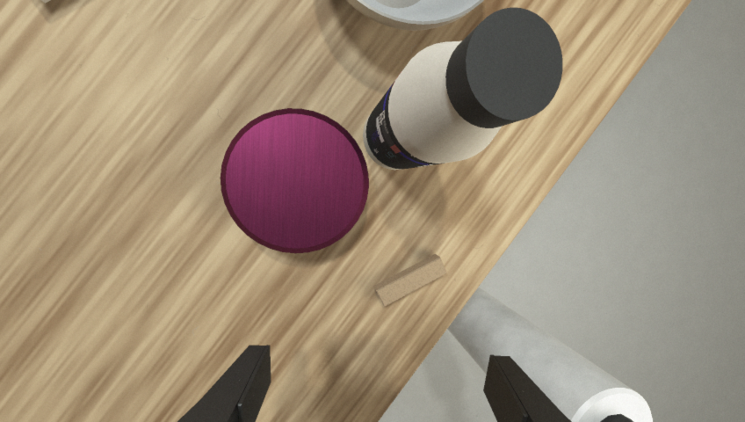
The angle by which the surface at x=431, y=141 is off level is 67°.
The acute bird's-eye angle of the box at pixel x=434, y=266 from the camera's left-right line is 25°.
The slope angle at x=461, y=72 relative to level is 89°.
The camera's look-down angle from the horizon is 78°.
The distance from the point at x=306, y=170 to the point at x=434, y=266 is 0.11 m.
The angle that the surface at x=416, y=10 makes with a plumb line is 50°.
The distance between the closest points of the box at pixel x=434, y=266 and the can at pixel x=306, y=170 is 0.05 m.
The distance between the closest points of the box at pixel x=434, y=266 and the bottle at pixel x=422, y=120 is 0.07 m.
